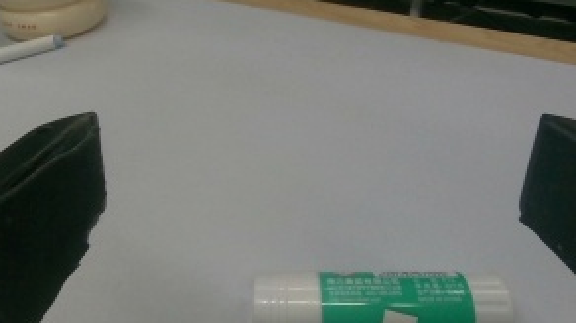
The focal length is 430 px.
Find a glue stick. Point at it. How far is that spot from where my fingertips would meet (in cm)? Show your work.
Where the fingertips would meet: at (301, 131), depth ≈ 11.2 cm
Glue stick: at (312, 306), depth ≈ 16.0 cm
Ahead = object depth − fingertip depth = 16.0 − 11.2 = 4.8 cm
Right of the fingertips ≈ 0.8 cm
Down from the fingertips ≈ 6.9 cm
Distance = √(ahead² + right² + down²) = √(4.8² + 0.8² + 6.9²) = 8.4 cm
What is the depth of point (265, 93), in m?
0.326
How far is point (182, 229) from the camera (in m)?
0.220
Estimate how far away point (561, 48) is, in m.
0.418
